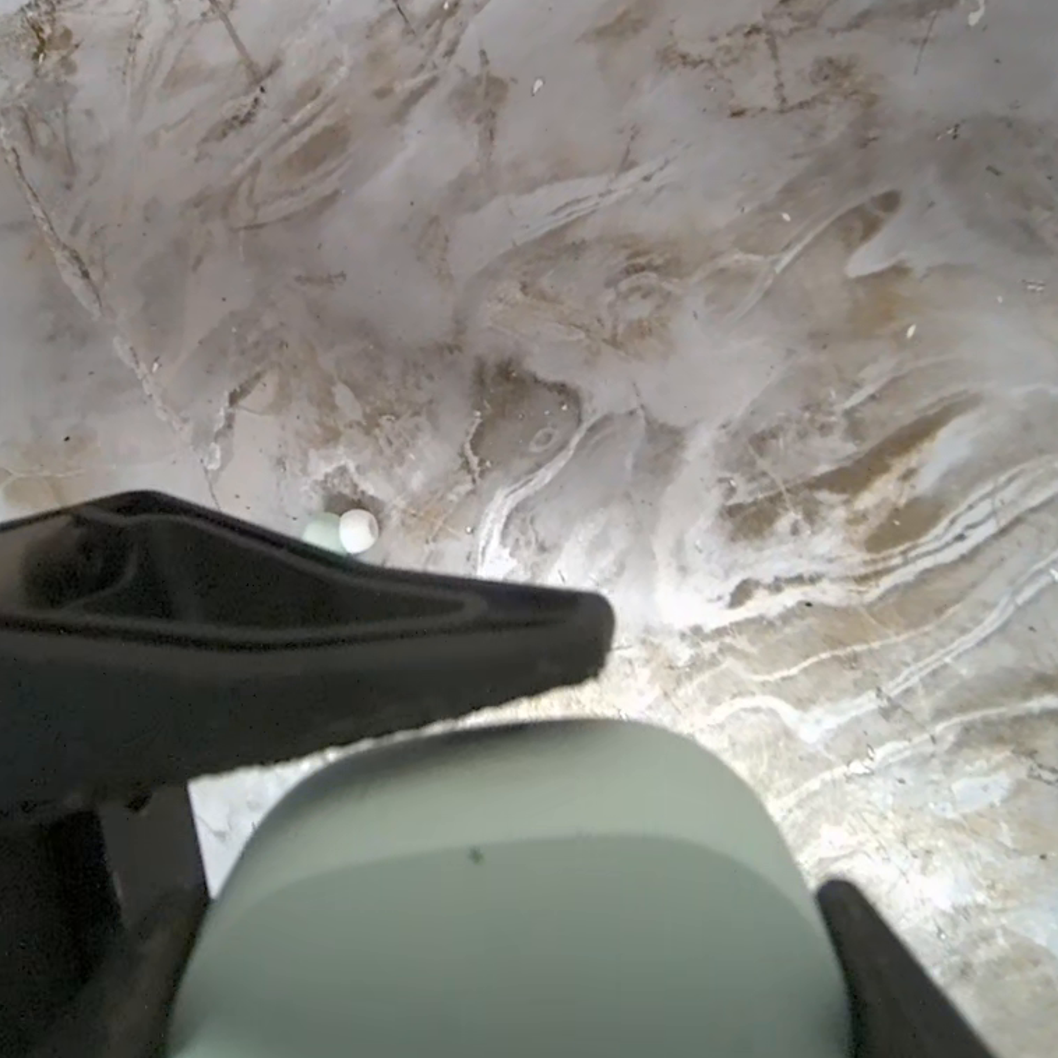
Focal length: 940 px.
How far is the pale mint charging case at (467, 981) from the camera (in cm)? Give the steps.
Physical span ≈ 5.6 cm
Edge pixels: (183, 981), (843, 981)
Apparent span = 843 - 183 = 660 px
Distance from the camera = focal length · physical span / apparent span = 940 · 5.6 / 660 = 8.0 cm
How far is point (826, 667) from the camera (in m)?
0.24
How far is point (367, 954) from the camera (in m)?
0.08
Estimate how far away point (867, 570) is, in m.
0.23
